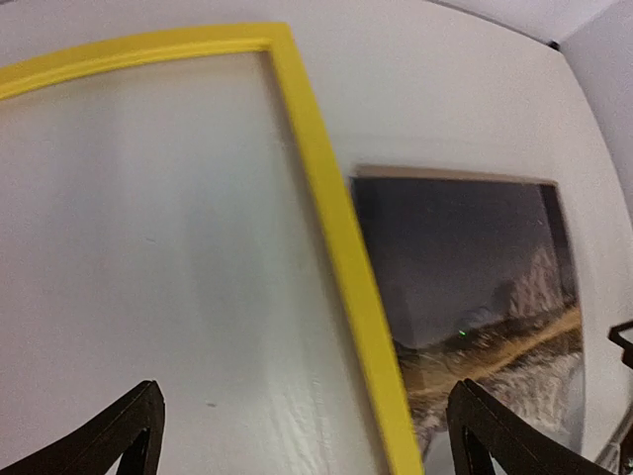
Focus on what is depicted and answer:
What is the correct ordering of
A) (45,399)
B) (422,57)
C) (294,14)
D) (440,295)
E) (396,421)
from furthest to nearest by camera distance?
(422,57) > (294,14) > (440,295) > (396,421) > (45,399)

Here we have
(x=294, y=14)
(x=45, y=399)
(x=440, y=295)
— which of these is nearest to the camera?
(x=45, y=399)

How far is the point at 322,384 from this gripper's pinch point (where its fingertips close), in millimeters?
126

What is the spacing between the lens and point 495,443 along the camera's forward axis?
0.210 ft

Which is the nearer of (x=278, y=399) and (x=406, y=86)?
(x=278, y=399)

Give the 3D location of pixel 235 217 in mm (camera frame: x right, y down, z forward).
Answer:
(-47, -9, 219)

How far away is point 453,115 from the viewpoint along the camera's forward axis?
30.9 cm

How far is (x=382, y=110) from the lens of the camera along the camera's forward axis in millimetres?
280

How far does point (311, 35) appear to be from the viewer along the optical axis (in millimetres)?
281

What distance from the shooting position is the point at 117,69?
0.22 metres

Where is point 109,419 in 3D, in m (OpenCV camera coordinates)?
(-0.050, 0.047, 0.066)

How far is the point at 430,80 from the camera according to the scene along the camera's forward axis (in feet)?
1.03

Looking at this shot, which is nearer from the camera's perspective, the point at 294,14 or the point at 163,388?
the point at 163,388

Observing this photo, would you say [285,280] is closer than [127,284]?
No

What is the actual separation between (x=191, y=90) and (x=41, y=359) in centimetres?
21.9

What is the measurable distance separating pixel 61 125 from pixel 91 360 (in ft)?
0.55

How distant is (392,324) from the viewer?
0.762 feet

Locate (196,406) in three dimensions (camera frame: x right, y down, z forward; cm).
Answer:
(-6.8, 10.8, 18.2)

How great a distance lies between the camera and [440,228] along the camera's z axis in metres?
0.27

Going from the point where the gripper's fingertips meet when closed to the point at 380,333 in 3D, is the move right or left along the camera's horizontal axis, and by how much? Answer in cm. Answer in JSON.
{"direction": "right", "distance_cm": 5.1}

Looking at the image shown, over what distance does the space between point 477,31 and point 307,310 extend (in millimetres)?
449

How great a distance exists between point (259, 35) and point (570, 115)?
0.51m

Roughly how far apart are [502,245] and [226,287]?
25.1cm

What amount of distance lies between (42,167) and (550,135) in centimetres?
56.6

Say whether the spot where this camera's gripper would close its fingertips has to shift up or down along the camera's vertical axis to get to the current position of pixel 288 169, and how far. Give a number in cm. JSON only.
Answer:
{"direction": "up", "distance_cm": 9.7}

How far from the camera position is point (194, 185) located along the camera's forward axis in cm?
21.6

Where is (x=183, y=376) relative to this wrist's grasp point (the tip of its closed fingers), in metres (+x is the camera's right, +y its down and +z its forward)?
(-0.076, 0.036, 0.092)
